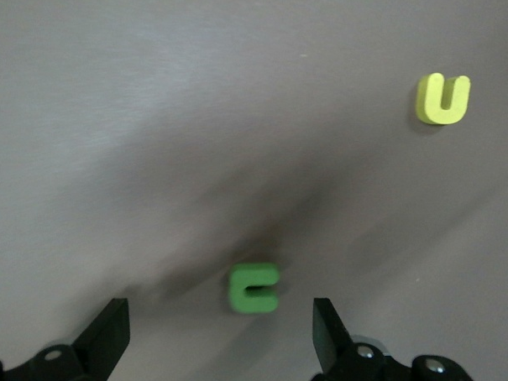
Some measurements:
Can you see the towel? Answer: Nope.
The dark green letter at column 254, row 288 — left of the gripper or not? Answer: Nope.
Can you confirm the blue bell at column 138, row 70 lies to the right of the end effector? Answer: Blue bell not visible.
